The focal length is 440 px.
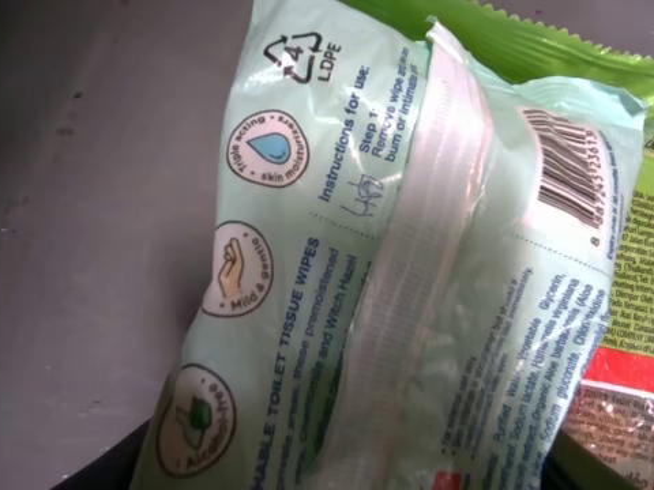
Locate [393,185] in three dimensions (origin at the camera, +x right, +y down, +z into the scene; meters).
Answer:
(0.011, -0.009, 0.070)

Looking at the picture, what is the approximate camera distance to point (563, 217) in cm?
6.9

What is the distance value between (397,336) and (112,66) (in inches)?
3.50

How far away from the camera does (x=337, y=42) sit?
72 mm

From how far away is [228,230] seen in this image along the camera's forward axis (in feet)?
0.226

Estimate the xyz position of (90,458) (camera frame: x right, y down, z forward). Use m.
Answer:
(-0.051, 0.046, 0.098)

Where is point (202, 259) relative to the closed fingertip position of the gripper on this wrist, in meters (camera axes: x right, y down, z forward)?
(-0.033, -0.031, 0.009)

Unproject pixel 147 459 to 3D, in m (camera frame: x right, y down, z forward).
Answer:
(-0.025, 0.030, 0.064)

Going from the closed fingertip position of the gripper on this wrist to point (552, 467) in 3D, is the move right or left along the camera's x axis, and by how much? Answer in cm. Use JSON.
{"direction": "right", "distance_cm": 2.7}

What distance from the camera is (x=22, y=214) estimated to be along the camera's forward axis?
0.099 metres

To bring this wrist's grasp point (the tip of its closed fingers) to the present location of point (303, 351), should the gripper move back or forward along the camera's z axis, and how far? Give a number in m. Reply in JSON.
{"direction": "back", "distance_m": 0.026}

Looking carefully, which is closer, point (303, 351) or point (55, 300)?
point (303, 351)

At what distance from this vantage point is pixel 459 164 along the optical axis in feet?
0.231

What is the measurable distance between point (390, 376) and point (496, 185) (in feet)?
0.115

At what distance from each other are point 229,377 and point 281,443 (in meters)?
0.013

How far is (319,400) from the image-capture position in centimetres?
6.9

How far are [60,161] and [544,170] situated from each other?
0.327ft

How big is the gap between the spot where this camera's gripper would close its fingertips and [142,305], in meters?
0.050

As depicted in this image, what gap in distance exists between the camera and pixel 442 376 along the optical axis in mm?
69

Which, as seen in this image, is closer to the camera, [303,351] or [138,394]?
[303,351]

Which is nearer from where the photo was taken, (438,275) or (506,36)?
(438,275)

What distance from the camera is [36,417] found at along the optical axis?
97 mm

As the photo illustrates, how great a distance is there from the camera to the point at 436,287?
0.070 meters
